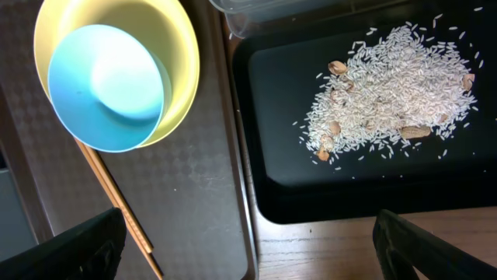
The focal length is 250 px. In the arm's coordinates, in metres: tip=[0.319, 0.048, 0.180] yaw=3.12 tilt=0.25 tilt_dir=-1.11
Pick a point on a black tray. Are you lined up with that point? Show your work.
Black tray: at (306, 193)
Where the gripper would land: (267, 135)
Error right in the picture: about 0.046 m
Error up in the picture: about -0.066 m
Picture right, in the arm's axes = (cos(yaw), sin(yaw)) = (cos(3.12), sin(3.12)) = (-1.000, 0.022)
Picture up, in the arm's axes = (-sin(yaw), cos(yaw)) = (-0.022, -1.000)
Move = error right * picture right + error up * picture up = 0.046 * (-1.000, 0.022) + (-0.066) * (-0.022, -1.000) = (-0.045, 0.067) m
Target = tip + move = (0.319, 0.048) + (-0.045, 0.067) = (0.274, 0.115) m
Distance to move = sqrt((-0.045)^2 + 0.067^2) = 0.081 m
Lined up (within 0.02 m)? 0.081 >= 0.02, so no
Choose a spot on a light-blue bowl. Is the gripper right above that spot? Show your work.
Light-blue bowl: at (106, 88)
Where the gripper would land: (267, 135)
Error right in the picture: about -0.185 m
Error up in the picture: about 0.051 m
Picture right, in the arm's axes = (cos(yaw), sin(yaw)) = (cos(3.12), sin(3.12)) = (-1.000, 0.022)
Picture up, in the arm's axes = (-sin(yaw), cos(yaw)) = (-0.022, -1.000)
Move = error right * picture right + error up * picture up = -0.185 * (-1.000, 0.022) + 0.051 * (-0.022, -1.000) = (0.184, -0.055) m
Target = tip + move = (0.319, 0.048) + (0.184, -0.055) = (0.503, -0.007) m
Distance to move = sqrt(0.184^2 + (-0.055)^2) = 0.192 m
Lined up (within 0.02 m)? 0.192 >= 0.02, so no
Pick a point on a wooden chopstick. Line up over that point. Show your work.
Wooden chopstick: at (135, 229)
Where the gripper would land: (267, 135)
Error right in the picture: about -0.169 m
Error up in the picture: about -0.131 m
Picture right, in the arm's axes = (cos(yaw), sin(yaw)) = (cos(3.12), sin(3.12)) = (-1.000, 0.022)
Picture up, in the arm's axes = (-sin(yaw), cos(yaw)) = (-0.022, -1.000)
Move = error right * picture right + error up * picture up = -0.169 * (-1.000, 0.022) + (-0.131) * (-0.022, -1.000) = (0.172, 0.127) m
Target = tip + move = (0.319, 0.048) + (0.172, 0.127) = (0.491, 0.175) m
Distance to move = sqrt(0.172^2 + 0.127^2) = 0.214 m
Lined up before the move (within 0.02 m)? 0.214 >= 0.02, so no
